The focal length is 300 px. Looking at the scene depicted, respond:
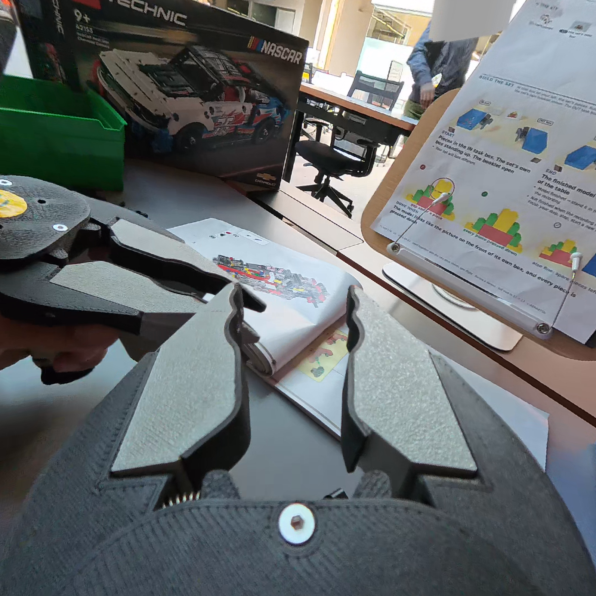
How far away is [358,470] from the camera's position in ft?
0.76

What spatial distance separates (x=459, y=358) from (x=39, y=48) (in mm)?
801

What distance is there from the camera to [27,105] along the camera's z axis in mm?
531

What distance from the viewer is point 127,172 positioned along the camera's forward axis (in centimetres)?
57.1

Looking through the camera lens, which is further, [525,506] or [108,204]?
[108,204]

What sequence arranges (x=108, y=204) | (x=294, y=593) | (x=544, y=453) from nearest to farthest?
1. (x=294, y=593)
2. (x=108, y=204)
3. (x=544, y=453)

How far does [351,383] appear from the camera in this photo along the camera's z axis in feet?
0.27

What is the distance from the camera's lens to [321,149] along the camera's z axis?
98.01 inches

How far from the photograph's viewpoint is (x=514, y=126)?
1.264ft

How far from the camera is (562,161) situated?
1.187 feet

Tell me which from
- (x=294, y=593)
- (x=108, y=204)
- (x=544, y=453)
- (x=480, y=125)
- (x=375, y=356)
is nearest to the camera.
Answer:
(x=294, y=593)

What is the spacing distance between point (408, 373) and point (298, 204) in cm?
62.9

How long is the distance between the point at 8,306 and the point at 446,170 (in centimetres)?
46.0

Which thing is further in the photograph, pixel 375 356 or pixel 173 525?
pixel 375 356

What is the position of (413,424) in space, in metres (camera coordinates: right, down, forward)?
(0.027, 0.030, 0.070)

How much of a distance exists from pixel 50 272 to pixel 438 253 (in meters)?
0.40

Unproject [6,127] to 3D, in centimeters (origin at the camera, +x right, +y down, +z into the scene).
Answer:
(-35.6, -20.6, 37.8)

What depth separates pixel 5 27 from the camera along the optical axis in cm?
11.5

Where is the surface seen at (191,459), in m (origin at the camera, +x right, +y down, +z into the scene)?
(-0.023, 0.034, 0.061)

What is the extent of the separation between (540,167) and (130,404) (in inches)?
18.79

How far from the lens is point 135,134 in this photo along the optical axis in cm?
61.2

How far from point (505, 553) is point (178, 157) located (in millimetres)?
741
